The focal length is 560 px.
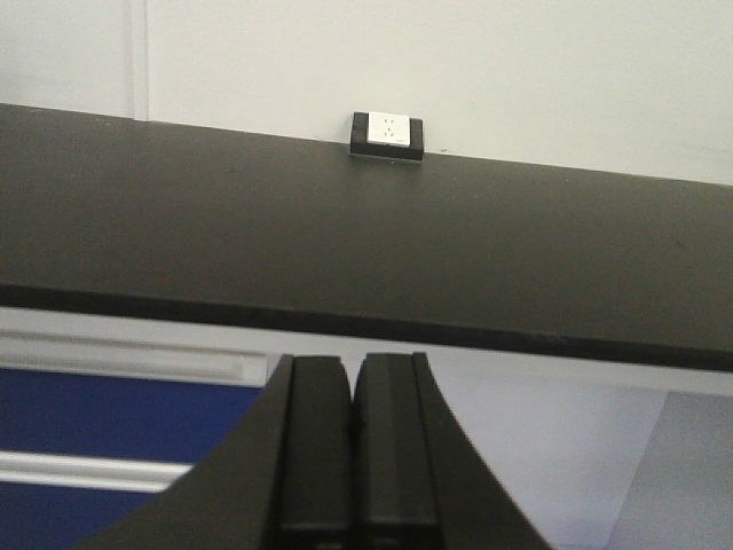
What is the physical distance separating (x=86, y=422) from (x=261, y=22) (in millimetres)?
806

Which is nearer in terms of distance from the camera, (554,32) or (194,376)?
(194,376)

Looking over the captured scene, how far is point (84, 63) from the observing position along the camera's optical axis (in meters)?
1.133

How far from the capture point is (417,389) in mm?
108

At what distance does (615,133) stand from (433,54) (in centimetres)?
42.3

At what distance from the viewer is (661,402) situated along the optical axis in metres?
1.032

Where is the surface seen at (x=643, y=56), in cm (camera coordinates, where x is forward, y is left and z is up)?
(114.5, -57.8, 38.2)

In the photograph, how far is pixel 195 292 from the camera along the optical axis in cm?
53.5

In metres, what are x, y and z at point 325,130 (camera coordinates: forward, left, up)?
(1.191, 0.058, 0.248)

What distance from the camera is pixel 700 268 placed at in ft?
2.436

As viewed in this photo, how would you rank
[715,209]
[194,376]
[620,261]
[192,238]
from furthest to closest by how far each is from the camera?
[715,209] > [620,261] > [192,238] > [194,376]

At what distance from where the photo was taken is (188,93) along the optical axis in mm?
1160

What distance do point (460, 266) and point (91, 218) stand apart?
1.422 ft

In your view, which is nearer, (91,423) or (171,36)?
(91,423)

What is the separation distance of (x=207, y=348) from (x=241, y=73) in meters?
0.730

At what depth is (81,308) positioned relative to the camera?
523mm

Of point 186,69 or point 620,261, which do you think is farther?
point 186,69

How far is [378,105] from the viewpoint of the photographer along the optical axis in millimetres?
1174

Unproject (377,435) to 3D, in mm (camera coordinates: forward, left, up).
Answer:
(94, -4, -31)

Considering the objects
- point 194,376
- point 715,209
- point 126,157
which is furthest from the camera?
point 715,209

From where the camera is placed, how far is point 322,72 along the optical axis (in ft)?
3.763

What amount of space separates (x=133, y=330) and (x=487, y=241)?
0.445 metres

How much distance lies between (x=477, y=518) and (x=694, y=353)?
577 millimetres
